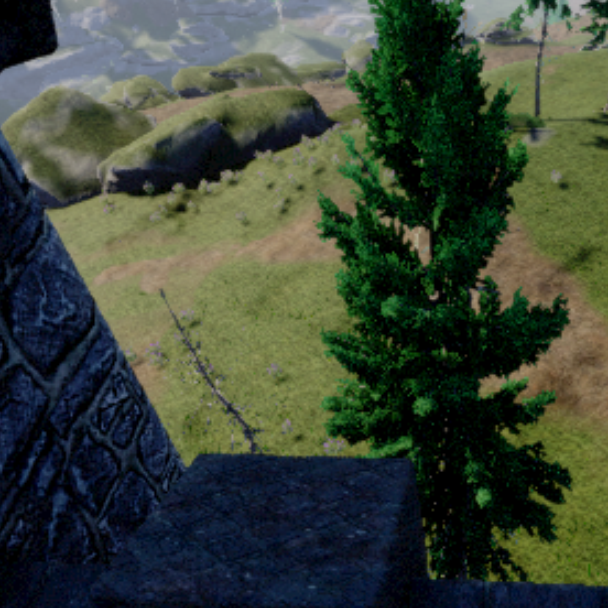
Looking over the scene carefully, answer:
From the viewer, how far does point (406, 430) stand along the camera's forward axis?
10.7 m

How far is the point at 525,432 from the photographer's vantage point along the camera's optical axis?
20560mm

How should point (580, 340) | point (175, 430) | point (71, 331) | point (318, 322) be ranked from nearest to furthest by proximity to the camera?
point (71, 331)
point (580, 340)
point (175, 430)
point (318, 322)

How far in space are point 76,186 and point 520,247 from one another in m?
28.0

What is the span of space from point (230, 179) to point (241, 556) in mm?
38942

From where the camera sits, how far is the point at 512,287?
2707 cm

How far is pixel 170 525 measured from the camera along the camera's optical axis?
3721 mm

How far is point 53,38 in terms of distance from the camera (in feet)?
15.7

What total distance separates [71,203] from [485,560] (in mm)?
39536

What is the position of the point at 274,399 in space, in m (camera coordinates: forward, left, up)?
(25.26, 0.89, -3.48)

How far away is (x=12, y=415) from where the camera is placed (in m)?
4.94

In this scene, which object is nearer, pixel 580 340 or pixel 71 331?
pixel 71 331

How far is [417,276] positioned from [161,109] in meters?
59.6

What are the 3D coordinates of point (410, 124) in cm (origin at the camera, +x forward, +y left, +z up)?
(821, -126, 192)

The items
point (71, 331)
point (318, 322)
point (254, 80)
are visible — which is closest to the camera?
point (71, 331)

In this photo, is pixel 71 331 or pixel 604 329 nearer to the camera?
pixel 71 331

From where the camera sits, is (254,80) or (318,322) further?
(254,80)

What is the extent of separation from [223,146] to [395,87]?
116 feet

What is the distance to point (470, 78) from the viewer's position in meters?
8.16

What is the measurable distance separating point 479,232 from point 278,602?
578 cm

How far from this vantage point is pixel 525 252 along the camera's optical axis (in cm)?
2889

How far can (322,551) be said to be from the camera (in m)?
3.32

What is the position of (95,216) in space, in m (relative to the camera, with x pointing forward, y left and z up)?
(43.60, 10.91, 4.28)
